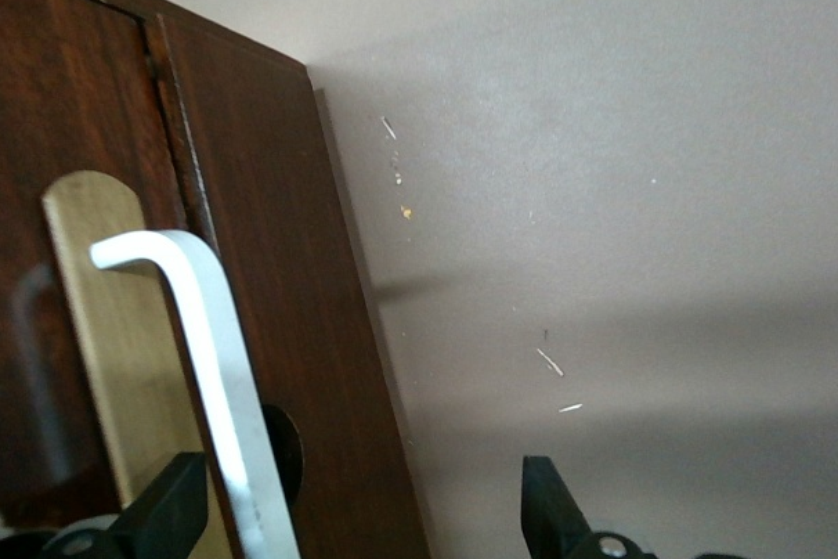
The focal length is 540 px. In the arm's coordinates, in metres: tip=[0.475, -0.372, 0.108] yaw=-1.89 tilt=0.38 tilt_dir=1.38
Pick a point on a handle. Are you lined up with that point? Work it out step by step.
Handle: at (216, 370)
Where the gripper would land: (464, 356)
Gap right in the image ≈ -0.020 m
Gap up in the image ≈ 0.042 m (as if seen from straight overhead; perspective puts the point's pixel below the landing spot)
Image right, in the arm's axes = (cos(yaw), sin(yaw)) = (cos(-1.89), sin(-1.89)) = (-0.314, -0.949)
Image up, in the arm's axes = (-sin(yaw), cos(yaw)) = (0.949, -0.314)
Move = gap right · image right + gap up · image up = -0.020 · (-0.314, -0.949) + 0.042 · (0.949, -0.314) = (0.046, 0.006) m
New position = tip + move = (0.475, -0.372) + (0.046, 0.006) = (0.521, -0.366) m
Distance to move = √(0.046² + 0.006²) = 0.046 m
Lined up (within 0.02 m)? 0.046 ≥ 0.02, so no
